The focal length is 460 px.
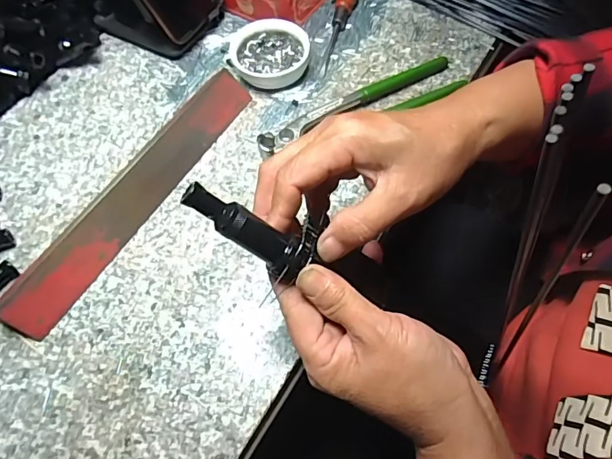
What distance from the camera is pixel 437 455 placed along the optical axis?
9.01 inches

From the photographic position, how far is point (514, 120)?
0.27 m

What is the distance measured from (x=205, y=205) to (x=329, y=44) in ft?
1.00

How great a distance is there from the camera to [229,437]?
30.2cm

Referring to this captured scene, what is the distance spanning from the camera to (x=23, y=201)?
405 millimetres

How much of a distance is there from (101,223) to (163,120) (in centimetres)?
12.2

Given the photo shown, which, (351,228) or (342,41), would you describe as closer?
(351,228)

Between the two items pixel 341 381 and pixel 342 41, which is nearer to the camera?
pixel 341 381

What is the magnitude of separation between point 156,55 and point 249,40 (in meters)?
0.10

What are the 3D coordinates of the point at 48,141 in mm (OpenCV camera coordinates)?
(-225, -78, 435)

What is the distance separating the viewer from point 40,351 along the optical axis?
34.1 centimetres

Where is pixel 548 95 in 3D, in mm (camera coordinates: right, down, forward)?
(153, -84, 278)

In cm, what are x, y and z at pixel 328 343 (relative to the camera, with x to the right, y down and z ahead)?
(1.3, 6.2, 25.0)

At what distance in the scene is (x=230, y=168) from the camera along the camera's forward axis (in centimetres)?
40.4

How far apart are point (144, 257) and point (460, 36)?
1.214 feet

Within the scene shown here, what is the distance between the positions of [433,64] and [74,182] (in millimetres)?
337

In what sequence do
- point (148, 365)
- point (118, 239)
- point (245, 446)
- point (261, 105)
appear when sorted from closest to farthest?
point (245, 446)
point (148, 365)
point (118, 239)
point (261, 105)

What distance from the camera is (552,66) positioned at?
0.28m

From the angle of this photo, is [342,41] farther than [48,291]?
Yes

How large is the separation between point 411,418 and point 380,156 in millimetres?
134

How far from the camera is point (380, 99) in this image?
428mm

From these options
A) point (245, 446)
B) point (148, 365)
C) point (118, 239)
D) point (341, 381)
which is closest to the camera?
point (341, 381)

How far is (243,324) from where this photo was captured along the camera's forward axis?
13.25 inches
